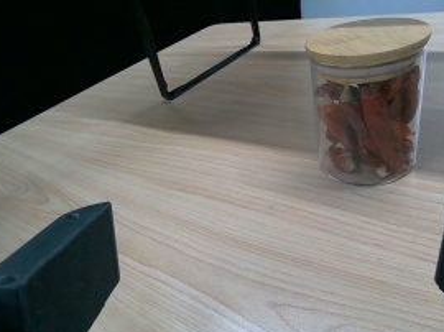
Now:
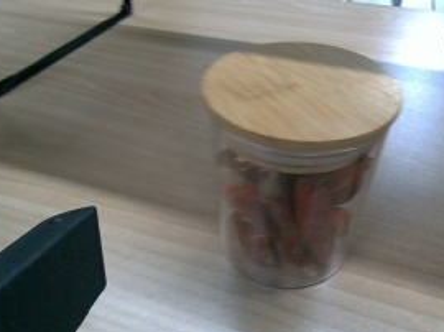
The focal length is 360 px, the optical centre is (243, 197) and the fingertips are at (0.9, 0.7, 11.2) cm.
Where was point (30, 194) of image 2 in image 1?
[194, 145]
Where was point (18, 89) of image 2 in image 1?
[185, 94]
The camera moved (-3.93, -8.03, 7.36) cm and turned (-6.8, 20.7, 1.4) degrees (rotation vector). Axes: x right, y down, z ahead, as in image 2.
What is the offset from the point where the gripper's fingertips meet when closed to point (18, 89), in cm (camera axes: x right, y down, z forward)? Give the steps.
In image 1: (185, 94)
Lens distortion: small
Without the rotation = (185, 94) rotated by (6.8, -20.7, -1.4) degrees = (26, 30)
Parallax in y = 30 - 89 = -59 px
Pixels from centre = 30 - 197 = -167 px
Depth = (focal length · move down - pixels from centre · move ahead) / parallax = (360 · (-8.03) - (-167) · 7.36) / (-59) = (-2890.8 - (-1229.12)) / (-59) = -1661.68 / (-59) = 28.2 cm
Right of the camera ≈ -17.9 cm
Down from the camera ≈ -8.6 cm
Offset = (right, down, depth) - fingertips = (-17.9, -8.6, 28.2) - (0.9, 0.7, 11.2) = (-18.8, -9.3, 17.0) cm
Between the fingers? no
